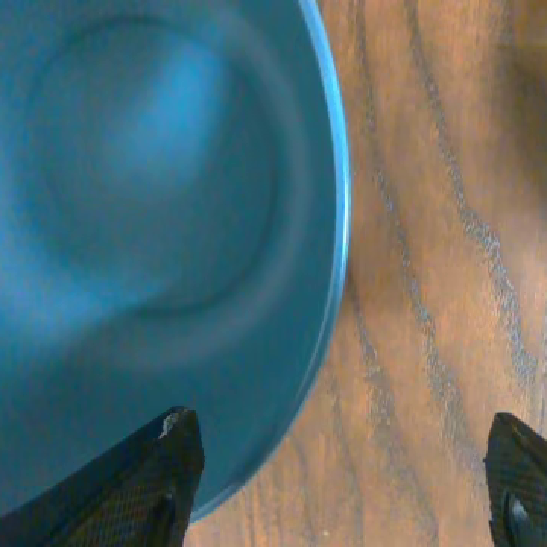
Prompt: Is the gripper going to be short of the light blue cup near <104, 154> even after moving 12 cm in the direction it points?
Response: no

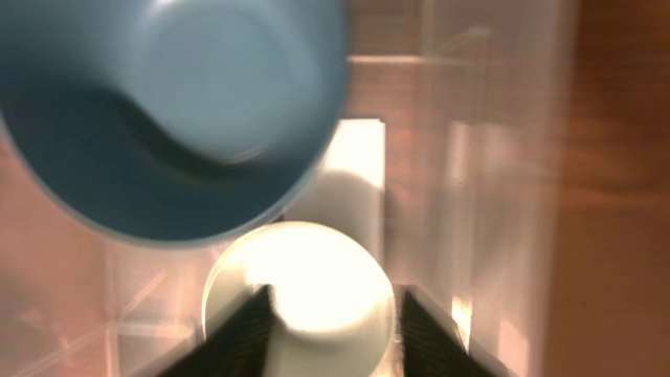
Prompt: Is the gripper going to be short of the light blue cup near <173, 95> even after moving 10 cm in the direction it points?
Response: yes

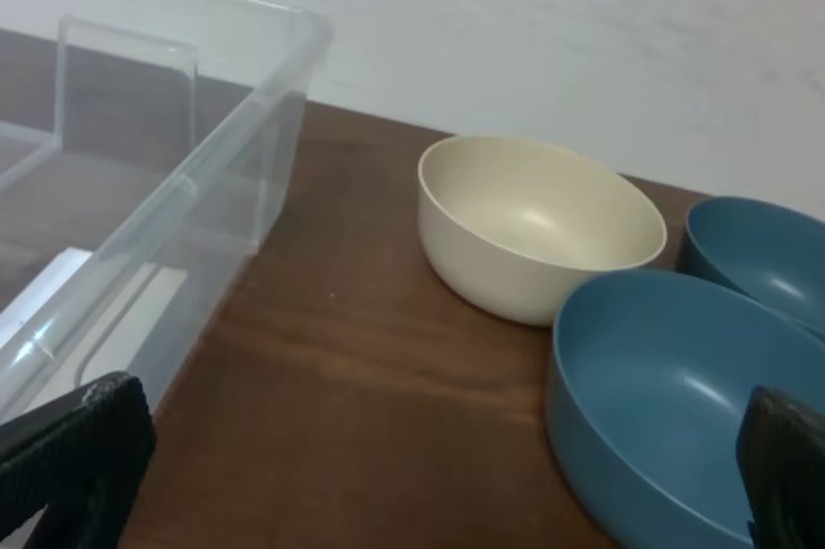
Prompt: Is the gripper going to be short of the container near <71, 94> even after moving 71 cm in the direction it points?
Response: no

